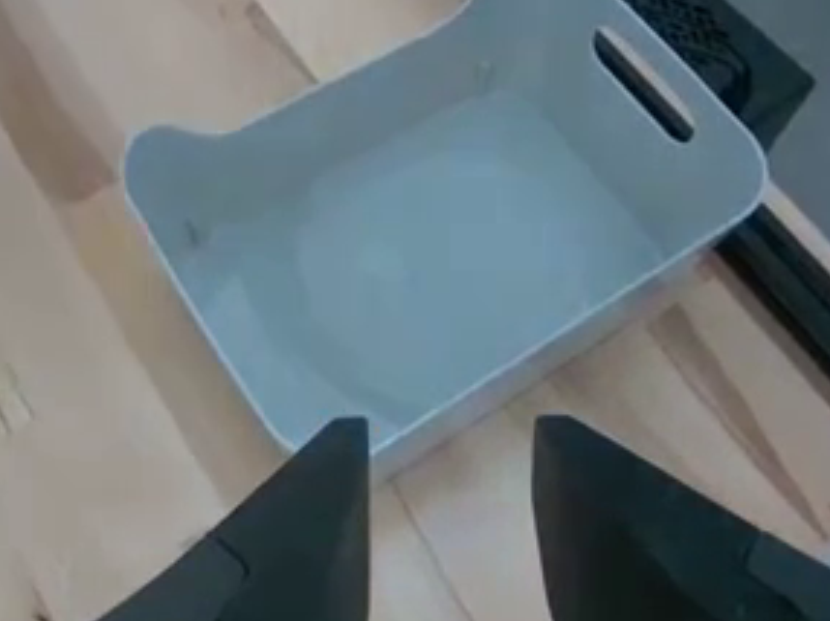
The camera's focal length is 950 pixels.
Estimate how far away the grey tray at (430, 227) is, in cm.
36.7
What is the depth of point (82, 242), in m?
0.394
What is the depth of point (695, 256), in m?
0.325
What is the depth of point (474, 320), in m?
0.382
